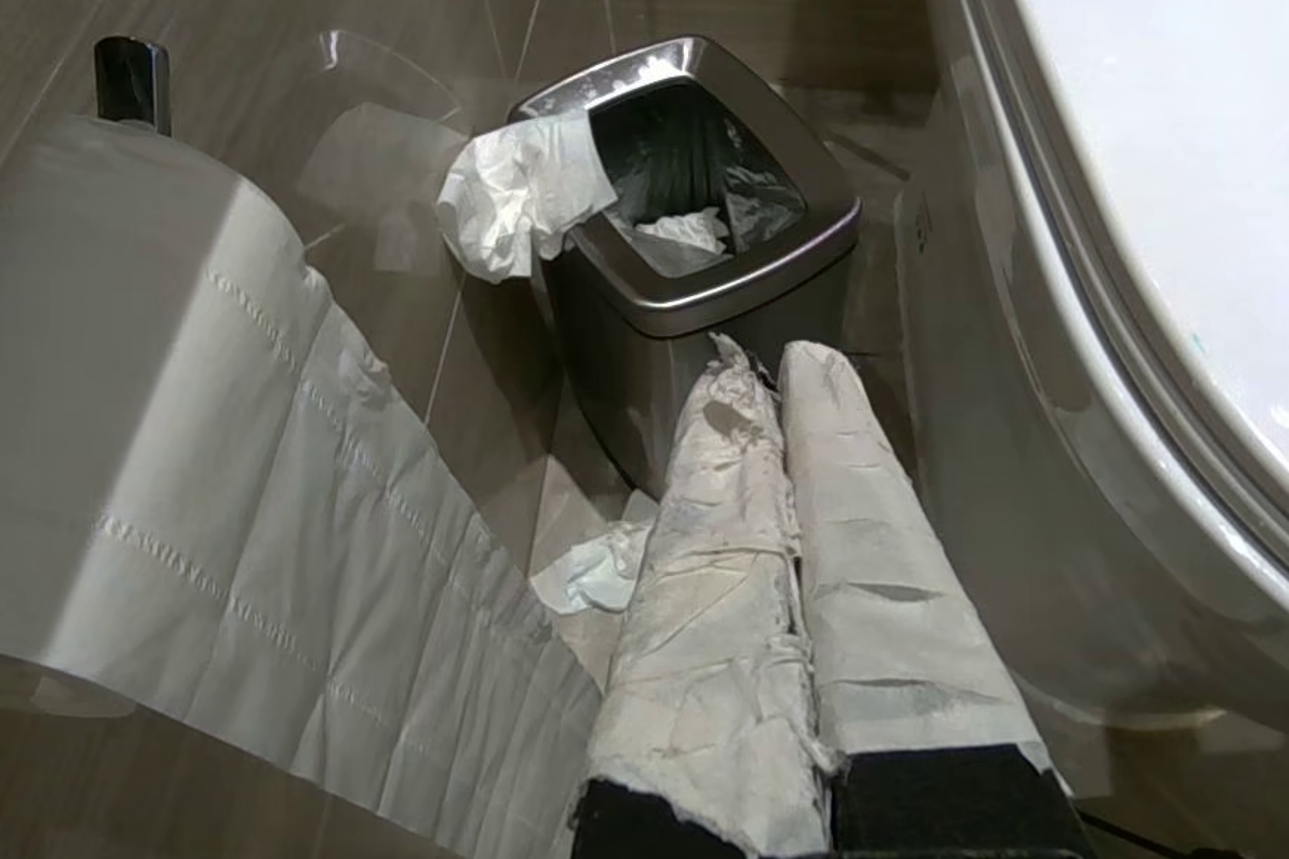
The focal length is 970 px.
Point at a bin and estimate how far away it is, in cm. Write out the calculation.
Pixel: (702, 138)
Opposite edges: (549, 318), (841, 172)
Span in pixels = √((841 − 549)² + (318 − 172)²) = 326 px
Physical span ≈ 22.0 cm
Depth = focal length × physical span / span in pixels = 970 × 22.0 / 326 = 65.5 cm
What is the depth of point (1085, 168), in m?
0.394
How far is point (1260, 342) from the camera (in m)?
0.348
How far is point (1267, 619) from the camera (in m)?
0.343
